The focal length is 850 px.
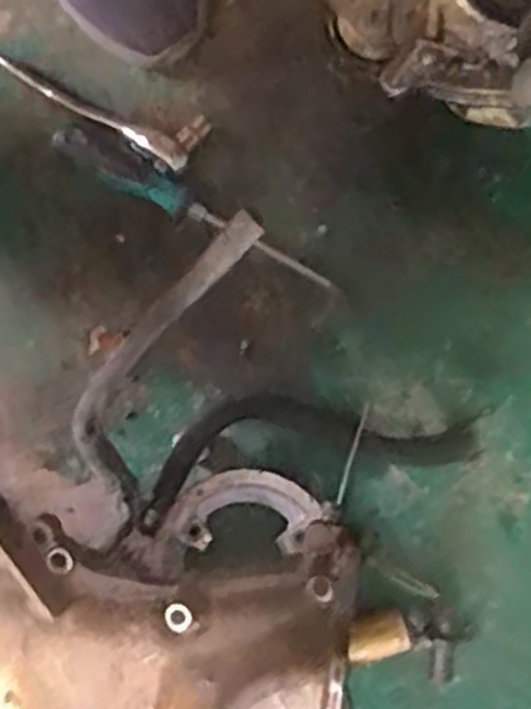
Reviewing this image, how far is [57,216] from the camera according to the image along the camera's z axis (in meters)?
0.61

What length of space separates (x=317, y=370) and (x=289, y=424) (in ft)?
0.14

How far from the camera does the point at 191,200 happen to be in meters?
0.57

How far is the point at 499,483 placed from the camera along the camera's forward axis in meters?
0.58

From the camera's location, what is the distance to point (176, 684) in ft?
1.28

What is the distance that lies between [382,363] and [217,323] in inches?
4.64

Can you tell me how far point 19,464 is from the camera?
1.898 ft

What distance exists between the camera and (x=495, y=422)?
23.08 inches

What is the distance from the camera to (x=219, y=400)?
603mm

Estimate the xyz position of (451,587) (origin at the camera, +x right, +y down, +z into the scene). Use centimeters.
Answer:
(12.0, 15.0, 58.2)

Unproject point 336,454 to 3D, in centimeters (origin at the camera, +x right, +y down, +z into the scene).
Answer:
(4.7, 6.6, 59.1)

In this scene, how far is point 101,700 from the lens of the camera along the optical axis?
1.336ft

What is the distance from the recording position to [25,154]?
613 millimetres

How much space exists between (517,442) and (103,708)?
321 mm

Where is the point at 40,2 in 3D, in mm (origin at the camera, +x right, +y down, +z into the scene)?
(-170, -267, 614)
